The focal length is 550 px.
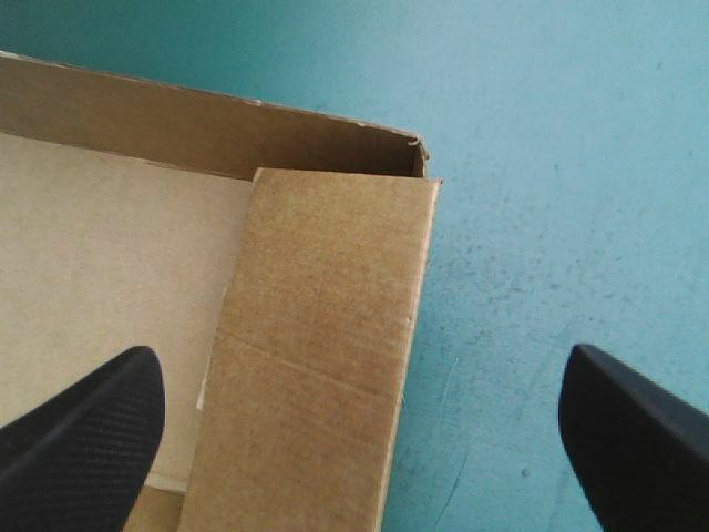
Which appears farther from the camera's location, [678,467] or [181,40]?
[181,40]

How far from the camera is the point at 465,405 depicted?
0.302 metres

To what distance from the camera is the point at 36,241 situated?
1.067ft

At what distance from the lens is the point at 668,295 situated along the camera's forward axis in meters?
0.305

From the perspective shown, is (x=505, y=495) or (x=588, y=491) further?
(x=505, y=495)

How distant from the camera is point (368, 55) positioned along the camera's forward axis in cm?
33.8

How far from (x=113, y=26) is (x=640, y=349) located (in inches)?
14.47

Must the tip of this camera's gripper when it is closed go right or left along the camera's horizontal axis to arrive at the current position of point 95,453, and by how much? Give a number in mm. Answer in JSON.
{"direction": "left", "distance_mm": 45}

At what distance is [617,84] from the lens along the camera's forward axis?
0.327m

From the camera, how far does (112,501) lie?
0.100 metres

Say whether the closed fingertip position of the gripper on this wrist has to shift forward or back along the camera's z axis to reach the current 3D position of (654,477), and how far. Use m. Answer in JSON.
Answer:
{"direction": "back", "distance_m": 0.034}

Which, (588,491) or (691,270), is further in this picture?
(691,270)

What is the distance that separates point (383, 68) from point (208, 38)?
0.111 meters

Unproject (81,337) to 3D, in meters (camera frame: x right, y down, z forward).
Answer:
(-0.155, 0.056, 0.315)

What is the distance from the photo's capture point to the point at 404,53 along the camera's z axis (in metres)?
0.337

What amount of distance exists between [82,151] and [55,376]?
0.132 metres

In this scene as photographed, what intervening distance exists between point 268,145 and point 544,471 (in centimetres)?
22.3

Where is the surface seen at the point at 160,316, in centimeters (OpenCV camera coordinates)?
(-11.1, 4.4, 31.6)

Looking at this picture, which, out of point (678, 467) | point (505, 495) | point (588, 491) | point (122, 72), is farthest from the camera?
point (122, 72)

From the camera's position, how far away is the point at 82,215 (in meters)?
0.327

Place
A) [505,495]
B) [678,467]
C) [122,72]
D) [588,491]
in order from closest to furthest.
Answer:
[678,467] < [588,491] < [505,495] < [122,72]

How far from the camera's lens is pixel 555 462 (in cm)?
29.5

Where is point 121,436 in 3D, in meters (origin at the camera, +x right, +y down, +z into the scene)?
(-0.043, 0.036, 0.102)

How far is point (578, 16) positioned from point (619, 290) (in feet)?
0.549

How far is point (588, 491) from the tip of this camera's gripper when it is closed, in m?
0.051

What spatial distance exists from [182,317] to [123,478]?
0.219 meters

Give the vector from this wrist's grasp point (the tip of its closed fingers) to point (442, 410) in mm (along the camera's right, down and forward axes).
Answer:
(48, 62, 180)
